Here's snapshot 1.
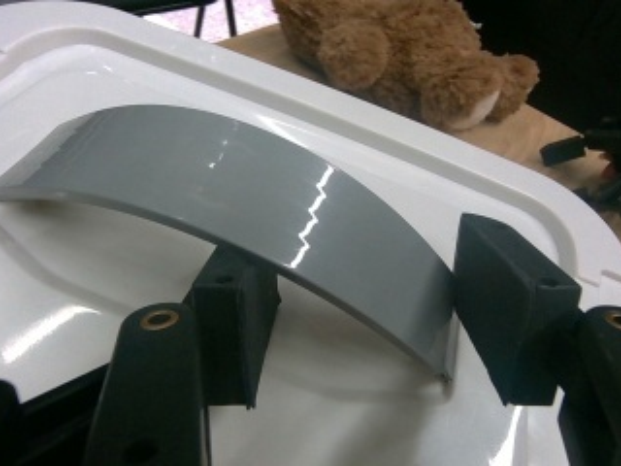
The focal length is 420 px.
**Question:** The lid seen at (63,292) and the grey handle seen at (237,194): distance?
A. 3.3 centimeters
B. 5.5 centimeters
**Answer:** B

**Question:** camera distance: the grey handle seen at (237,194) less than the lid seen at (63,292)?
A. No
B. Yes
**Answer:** B

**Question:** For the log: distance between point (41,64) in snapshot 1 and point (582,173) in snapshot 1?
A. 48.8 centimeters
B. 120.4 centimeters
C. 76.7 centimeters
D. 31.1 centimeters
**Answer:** A

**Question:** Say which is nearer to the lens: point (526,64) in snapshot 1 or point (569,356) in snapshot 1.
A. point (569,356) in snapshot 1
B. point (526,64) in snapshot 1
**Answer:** A

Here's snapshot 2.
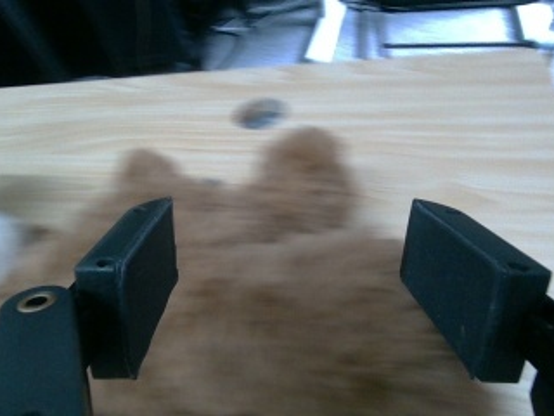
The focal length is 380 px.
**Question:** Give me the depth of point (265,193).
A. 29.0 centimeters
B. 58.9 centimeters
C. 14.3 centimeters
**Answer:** A

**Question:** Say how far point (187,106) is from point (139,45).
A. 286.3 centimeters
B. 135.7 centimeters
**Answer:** B

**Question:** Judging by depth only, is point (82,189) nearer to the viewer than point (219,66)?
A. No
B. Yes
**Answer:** B

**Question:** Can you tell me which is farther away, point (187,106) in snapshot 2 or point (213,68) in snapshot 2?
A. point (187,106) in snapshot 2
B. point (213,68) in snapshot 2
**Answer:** B

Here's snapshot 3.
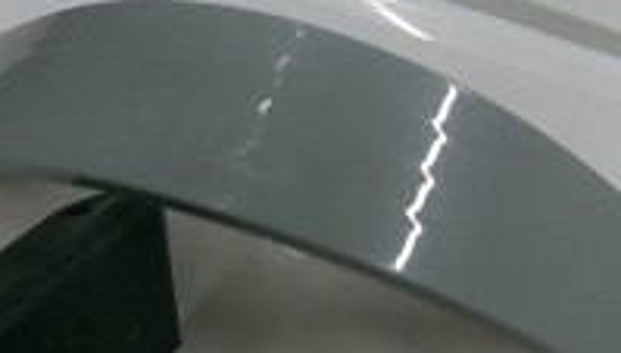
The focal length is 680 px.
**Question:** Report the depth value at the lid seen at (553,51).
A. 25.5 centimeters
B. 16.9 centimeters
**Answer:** B

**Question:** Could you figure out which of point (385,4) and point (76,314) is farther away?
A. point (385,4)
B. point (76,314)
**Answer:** A

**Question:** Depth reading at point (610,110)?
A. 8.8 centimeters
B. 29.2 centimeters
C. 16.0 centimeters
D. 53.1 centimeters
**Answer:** C

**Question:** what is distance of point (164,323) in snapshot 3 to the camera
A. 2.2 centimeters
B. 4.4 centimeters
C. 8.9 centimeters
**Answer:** C

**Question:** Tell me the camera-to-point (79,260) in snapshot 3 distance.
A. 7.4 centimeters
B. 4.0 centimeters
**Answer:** A

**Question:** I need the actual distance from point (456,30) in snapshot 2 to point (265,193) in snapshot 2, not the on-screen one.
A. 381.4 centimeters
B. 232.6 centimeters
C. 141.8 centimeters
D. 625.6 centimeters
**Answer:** C

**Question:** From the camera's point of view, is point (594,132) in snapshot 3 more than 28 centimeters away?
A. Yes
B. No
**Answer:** B

